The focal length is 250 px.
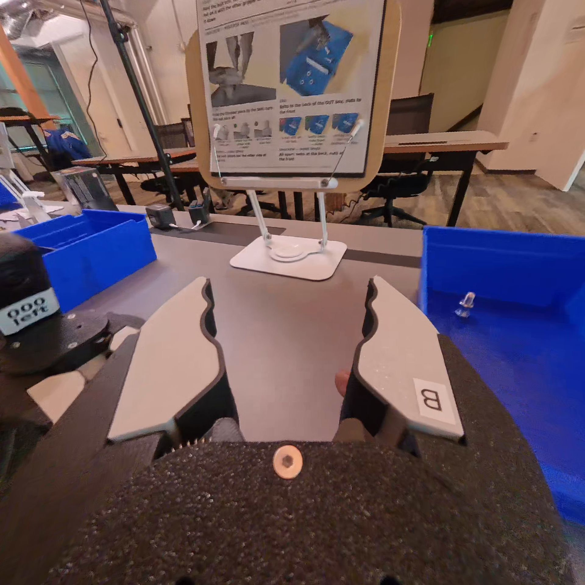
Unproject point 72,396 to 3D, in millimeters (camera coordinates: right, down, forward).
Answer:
(-150, 71, 168)

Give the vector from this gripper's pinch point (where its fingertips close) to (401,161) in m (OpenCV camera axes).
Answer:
(0.667, -0.791, 1.359)

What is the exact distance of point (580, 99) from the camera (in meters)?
2.743

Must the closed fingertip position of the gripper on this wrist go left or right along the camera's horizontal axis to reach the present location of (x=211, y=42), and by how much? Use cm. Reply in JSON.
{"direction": "left", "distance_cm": 12.6}

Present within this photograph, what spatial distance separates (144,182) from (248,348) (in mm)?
3239

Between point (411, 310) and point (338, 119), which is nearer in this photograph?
point (411, 310)

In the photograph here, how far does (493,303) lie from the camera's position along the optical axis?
362 mm

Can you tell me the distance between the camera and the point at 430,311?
359 millimetres

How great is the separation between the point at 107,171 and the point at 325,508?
3454mm

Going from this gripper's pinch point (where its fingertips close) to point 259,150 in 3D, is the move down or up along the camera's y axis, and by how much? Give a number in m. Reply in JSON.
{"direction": "up", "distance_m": 0.231}

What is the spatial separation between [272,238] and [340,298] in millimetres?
280

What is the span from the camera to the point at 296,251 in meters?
0.527

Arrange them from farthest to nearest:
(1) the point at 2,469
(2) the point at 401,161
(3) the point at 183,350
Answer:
(2) the point at 401,161, (1) the point at 2,469, (3) the point at 183,350

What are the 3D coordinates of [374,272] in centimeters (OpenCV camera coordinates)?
(15.2, -3.7, 45.8)

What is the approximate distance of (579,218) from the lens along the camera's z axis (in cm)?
219.3

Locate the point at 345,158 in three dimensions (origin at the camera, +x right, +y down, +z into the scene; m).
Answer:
(0.080, -0.201, 0.368)

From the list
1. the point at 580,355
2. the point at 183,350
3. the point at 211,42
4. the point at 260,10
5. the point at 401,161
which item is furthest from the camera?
the point at 401,161

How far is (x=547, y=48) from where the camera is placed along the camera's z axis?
110.43 inches

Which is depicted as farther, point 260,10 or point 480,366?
point 260,10

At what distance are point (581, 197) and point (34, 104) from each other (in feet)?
24.096

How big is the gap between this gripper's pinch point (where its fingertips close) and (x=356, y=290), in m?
0.293

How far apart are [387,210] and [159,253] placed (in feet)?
6.576

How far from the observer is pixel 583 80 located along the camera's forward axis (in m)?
2.728

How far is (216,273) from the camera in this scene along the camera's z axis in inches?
19.68

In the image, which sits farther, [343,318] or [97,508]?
[343,318]

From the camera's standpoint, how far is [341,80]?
338 millimetres

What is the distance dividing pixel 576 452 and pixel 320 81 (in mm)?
496
